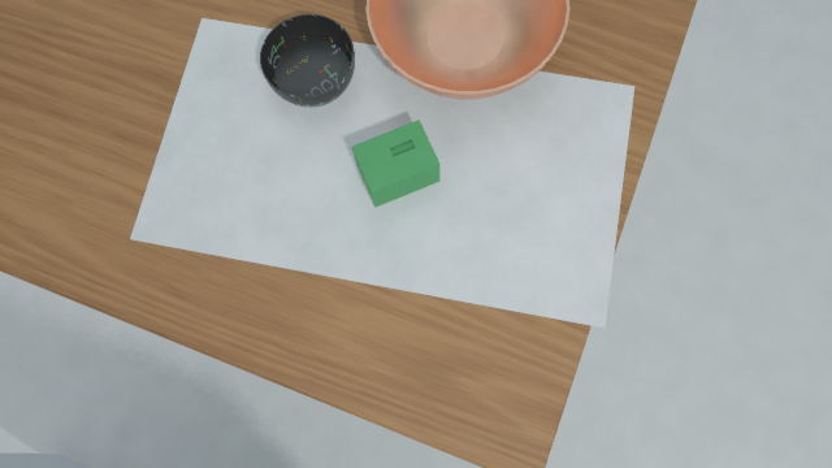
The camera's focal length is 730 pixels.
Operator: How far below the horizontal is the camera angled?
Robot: 73 degrees.
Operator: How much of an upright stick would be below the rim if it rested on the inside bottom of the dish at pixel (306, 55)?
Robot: 3.4 centimeters.
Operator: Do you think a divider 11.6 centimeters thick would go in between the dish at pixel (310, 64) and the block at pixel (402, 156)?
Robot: No.
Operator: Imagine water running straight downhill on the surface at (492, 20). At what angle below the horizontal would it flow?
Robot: 1 degree.
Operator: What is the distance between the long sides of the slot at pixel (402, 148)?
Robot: 0.9 centimeters.
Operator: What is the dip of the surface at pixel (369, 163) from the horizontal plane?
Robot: 0 degrees.
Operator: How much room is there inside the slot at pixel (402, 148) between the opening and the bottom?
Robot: 0.5 centimeters.
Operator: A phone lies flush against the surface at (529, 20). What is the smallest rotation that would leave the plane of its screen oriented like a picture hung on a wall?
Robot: 53 degrees.
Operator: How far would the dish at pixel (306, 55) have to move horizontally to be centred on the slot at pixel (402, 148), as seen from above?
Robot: 14.3 centimeters.
